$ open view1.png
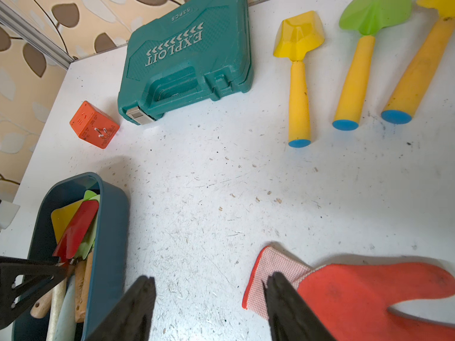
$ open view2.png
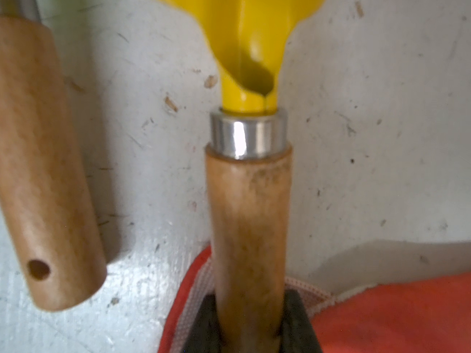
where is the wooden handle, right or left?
left

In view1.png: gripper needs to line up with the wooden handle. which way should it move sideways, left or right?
right

